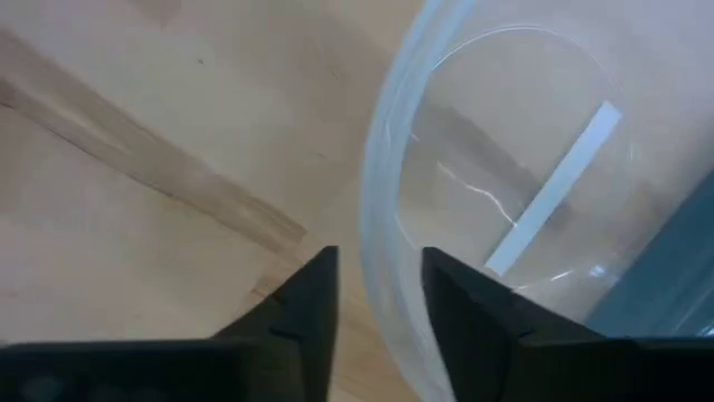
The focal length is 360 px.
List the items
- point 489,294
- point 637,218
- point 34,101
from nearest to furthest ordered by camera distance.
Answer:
1. point 489,294
2. point 34,101
3. point 637,218

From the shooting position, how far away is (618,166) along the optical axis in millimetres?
164

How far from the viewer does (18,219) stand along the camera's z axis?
0.417 ft

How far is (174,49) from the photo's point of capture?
0.12m

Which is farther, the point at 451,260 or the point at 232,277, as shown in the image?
the point at 232,277

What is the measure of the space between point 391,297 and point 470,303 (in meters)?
0.09

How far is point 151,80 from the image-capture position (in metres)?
0.12

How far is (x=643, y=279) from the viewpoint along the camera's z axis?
183 millimetres

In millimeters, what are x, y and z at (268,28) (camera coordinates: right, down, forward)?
(-30, -61, 127)

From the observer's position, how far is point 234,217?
0.14 m

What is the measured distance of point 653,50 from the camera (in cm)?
15.3

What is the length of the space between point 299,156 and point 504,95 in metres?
0.09

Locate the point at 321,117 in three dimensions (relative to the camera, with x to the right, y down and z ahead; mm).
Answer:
(-12, -32, 137)

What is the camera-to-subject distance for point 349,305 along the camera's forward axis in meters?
0.16

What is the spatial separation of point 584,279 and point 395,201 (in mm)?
107

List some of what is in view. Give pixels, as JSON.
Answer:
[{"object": "clear plastic bowl", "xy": [524, 191]}]

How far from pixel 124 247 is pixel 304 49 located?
0.327 feet

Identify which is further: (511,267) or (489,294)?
(511,267)
